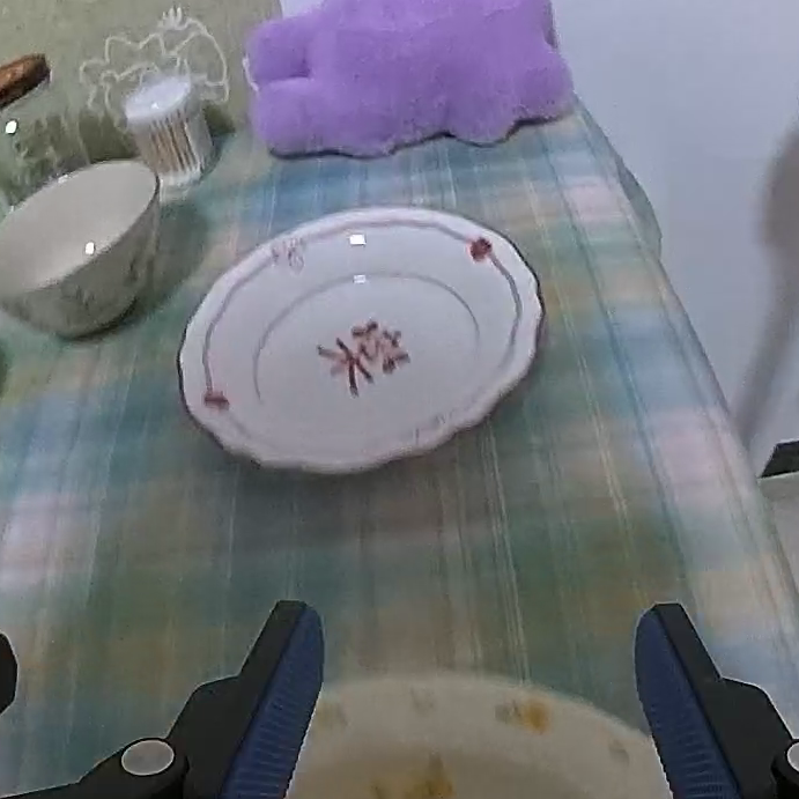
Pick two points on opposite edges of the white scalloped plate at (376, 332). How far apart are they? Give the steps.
Actual size ≈ 17.5 cm
Opposite edges: (183, 392), (537, 285)
Size in pixels = √((537 − 183)² + (392 − 285)²) = 370 px
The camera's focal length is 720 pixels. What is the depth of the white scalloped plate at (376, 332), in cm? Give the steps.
Distance = focal length × actual size / size in pixels = 720 × 17.5 / 370 = 34.1 cm
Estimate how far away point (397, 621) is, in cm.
27.4
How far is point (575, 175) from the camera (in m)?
0.445
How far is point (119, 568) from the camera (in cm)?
29.5
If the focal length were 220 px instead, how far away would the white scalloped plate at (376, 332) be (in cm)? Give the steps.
Distance = focal length × actual size / size in pixels = 220 × 17.5 / 370 = 10.4 cm
